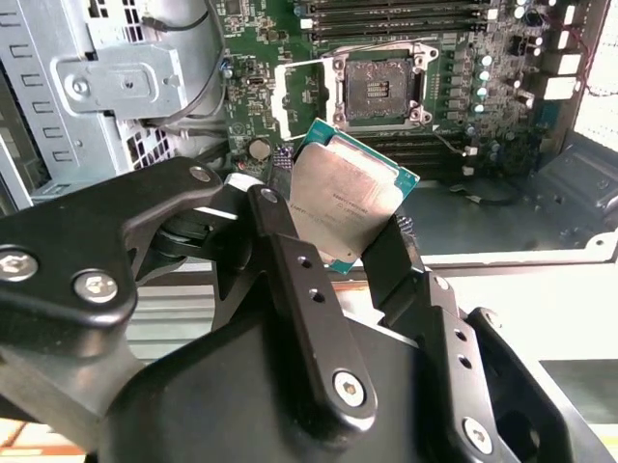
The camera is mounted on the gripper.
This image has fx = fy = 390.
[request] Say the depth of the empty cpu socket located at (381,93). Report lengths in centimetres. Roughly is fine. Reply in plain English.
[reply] In camera coordinates, the empty cpu socket located at (381,93) has a depth of 35 centimetres.
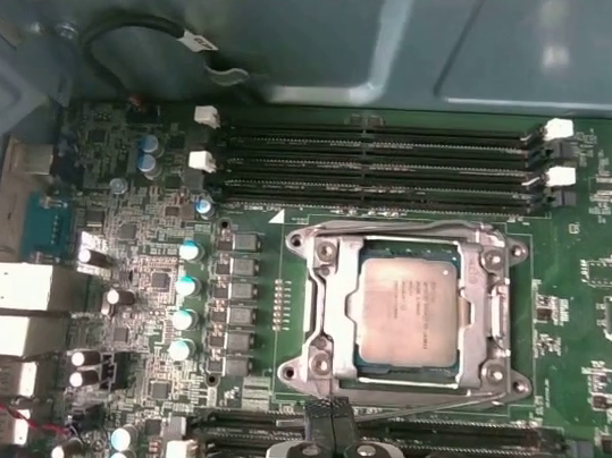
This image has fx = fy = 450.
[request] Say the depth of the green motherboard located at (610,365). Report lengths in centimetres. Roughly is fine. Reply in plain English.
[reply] In camera coordinates, the green motherboard located at (610,365) has a depth of 18 centimetres.
